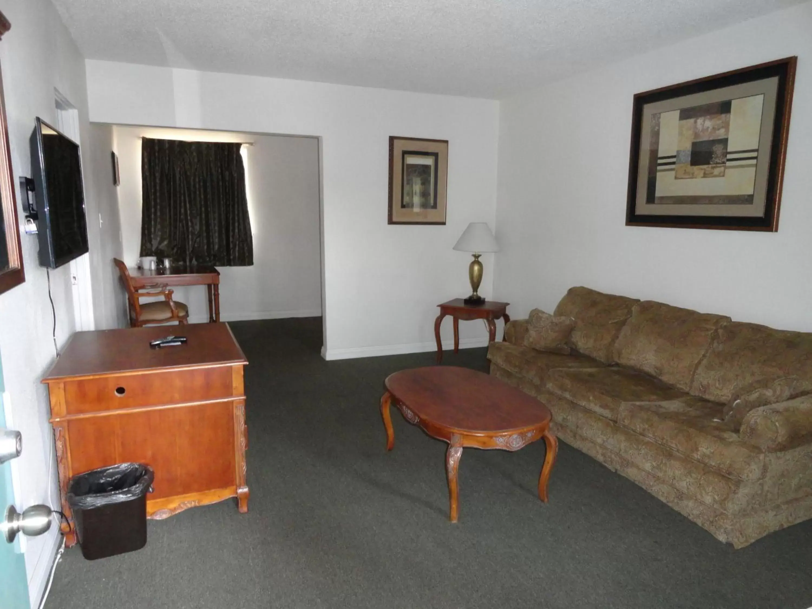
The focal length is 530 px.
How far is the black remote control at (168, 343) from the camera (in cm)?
249.0
